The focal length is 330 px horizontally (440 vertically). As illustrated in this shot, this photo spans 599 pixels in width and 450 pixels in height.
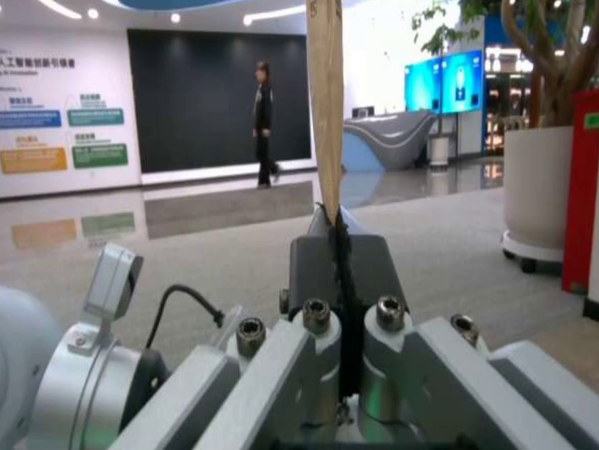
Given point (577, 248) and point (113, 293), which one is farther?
point (577, 248)

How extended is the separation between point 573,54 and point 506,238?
2.183 feet

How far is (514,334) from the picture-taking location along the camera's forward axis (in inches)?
39.86

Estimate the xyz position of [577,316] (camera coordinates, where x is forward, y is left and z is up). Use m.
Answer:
(1.087, -0.941, -0.232)

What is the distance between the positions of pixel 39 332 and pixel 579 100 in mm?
1630

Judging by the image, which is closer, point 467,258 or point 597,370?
point 597,370

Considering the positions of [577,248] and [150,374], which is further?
[577,248]

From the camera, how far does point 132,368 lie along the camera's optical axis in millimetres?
243

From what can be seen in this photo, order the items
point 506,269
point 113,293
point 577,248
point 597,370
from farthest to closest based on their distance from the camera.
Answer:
point 506,269 > point 577,248 > point 597,370 > point 113,293

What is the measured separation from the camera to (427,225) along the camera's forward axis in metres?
2.409

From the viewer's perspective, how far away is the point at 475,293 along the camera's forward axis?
1.310m

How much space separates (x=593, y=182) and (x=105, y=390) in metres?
1.550

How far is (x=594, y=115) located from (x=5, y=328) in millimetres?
1616

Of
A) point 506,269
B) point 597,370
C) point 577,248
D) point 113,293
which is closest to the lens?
point 113,293

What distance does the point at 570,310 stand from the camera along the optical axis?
1129 millimetres

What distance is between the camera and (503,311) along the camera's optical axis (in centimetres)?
115.6

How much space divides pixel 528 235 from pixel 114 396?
1708 millimetres

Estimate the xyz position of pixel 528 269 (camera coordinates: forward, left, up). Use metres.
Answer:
(1.472, -1.044, -0.154)

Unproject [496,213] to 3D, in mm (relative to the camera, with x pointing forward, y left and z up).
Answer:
(2583, -1566, 67)

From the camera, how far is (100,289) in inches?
9.35

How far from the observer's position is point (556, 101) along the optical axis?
1.454 meters

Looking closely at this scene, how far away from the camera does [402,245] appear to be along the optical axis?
1.994 m

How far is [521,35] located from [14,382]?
1.815m
